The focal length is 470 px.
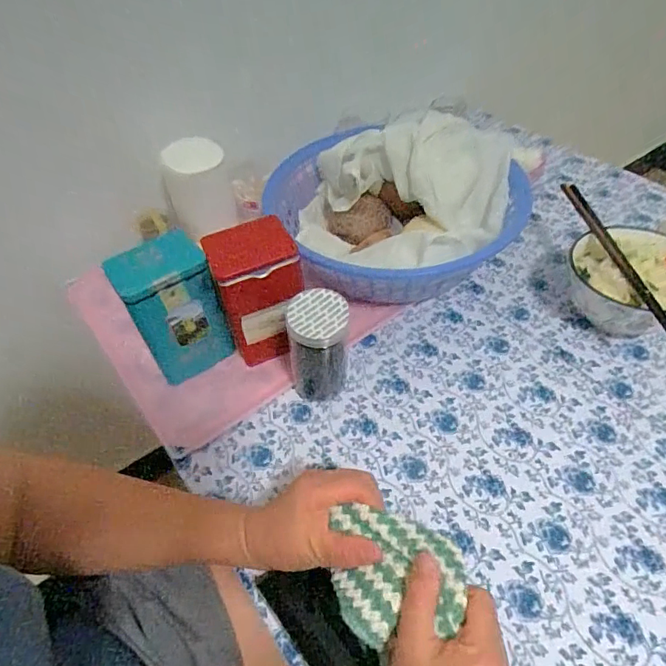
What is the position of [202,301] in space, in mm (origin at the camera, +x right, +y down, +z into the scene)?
(-130, -31, 466)

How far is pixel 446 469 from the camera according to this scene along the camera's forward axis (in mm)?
443

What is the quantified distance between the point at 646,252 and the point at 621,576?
0.34 m

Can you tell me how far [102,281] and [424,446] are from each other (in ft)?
1.58

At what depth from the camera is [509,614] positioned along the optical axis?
36.5cm

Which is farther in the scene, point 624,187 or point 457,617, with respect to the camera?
point 624,187

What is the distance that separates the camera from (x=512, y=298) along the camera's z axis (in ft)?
1.92

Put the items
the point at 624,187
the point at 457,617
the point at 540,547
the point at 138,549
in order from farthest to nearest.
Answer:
the point at 624,187 > the point at 540,547 > the point at 138,549 > the point at 457,617

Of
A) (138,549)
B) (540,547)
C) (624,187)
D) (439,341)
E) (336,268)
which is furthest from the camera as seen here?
(624,187)

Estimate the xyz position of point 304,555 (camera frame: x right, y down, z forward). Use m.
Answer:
(-0.020, 0.155, 0.325)

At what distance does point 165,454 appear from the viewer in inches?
18.10

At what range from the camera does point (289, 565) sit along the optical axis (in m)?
0.33

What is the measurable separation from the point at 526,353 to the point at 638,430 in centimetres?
12.9

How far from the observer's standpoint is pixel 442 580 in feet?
0.97

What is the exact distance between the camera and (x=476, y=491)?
427 millimetres

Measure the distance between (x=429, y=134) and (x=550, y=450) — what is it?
392 millimetres

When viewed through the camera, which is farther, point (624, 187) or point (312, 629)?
point (624, 187)

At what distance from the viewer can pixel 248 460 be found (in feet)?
1.51

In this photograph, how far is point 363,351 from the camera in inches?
21.10

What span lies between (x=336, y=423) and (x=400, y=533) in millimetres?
175

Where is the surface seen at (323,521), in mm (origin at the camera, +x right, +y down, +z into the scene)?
(-7, 132, 326)

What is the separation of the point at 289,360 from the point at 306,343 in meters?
0.13

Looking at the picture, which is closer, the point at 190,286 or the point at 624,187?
the point at 190,286
